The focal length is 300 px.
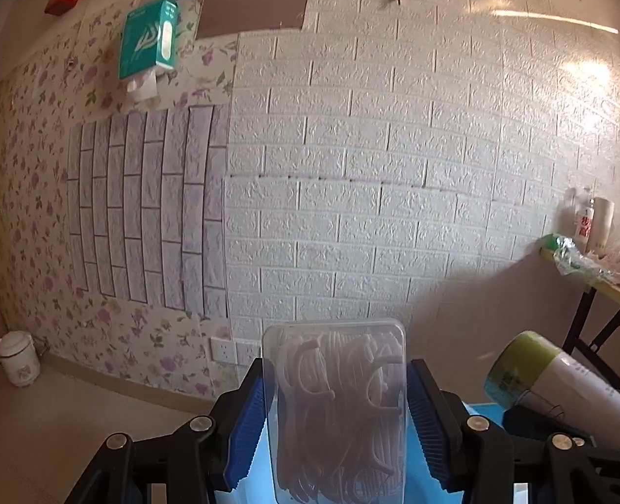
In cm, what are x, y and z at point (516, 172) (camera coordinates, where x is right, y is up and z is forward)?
(53.8, 23.1, 64.8)

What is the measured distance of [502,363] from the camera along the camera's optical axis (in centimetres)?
12.7

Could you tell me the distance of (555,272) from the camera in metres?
0.70

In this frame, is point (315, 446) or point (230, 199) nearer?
point (315, 446)

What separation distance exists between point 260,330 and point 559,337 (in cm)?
100.9

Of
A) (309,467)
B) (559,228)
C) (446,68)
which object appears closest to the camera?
(309,467)

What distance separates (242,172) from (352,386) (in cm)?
71.4

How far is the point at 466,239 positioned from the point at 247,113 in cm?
64.6

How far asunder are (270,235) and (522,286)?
73.5 cm

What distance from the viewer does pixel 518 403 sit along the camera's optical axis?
111 millimetres

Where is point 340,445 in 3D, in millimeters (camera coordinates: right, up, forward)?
(9, -64, 86)

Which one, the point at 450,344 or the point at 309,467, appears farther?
the point at 450,344

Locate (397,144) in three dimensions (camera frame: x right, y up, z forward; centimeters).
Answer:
(20.3, 26.5, 67.6)

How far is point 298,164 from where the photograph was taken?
0.72m

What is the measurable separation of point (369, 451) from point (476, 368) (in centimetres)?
93.5

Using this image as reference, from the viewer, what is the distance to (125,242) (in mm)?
822

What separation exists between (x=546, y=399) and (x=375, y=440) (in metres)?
0.09

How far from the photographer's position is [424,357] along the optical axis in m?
0.81

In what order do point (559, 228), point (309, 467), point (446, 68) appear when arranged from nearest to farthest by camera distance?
1. point (309, 467)
2. point (446, 68)
3. point (559, 228)

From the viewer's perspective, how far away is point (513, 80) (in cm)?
57.8

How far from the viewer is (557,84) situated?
1.801ft

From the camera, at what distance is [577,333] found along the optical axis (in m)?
0.61

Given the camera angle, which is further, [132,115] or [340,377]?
[132,115]
